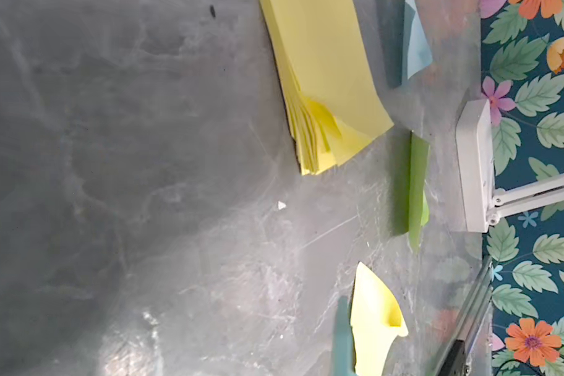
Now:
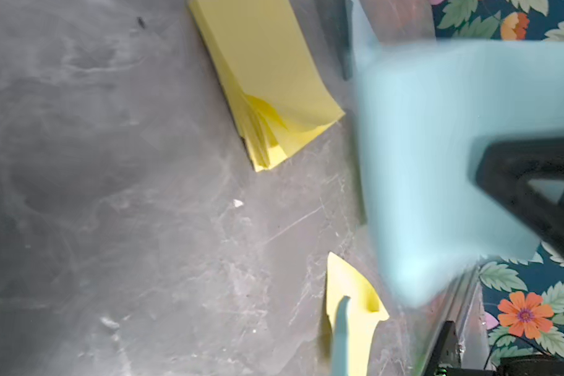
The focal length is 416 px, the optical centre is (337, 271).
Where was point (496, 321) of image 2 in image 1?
[502, 344]
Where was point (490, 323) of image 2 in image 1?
[495, 345]
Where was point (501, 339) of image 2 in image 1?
[507, 363]
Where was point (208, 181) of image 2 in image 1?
[256, 180]
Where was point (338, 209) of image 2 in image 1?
[372, 219]
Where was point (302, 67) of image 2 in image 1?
[358, 72]
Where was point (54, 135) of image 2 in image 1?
[118, 121]
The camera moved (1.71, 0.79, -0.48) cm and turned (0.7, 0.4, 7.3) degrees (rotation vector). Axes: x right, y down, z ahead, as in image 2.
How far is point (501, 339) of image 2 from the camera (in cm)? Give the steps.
Match in image 1: (507, 363)
Lens distortion: small, but non-square pixels can throw off triangulation
Depth ~ 76.3 cm
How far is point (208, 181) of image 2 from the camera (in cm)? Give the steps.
Match in image 1: (256, 180)
Lens distortion: small
Without the rotation = (256, 180) rotated by (-0.7, -0.4, -7.3) degrees = (243, 196)
Shift in x = 243 - 208 = 35 px
Pixels from centre = 243 - 337 = -94 px
Depth = (focal length * move right - pixels from centre * move ahead) / shift = (416 * 1.71 - (-94) * (-0.48)) / 35 = (711.36 - 45.12) / 35 = 666.24 / 35 = 19.0 cm
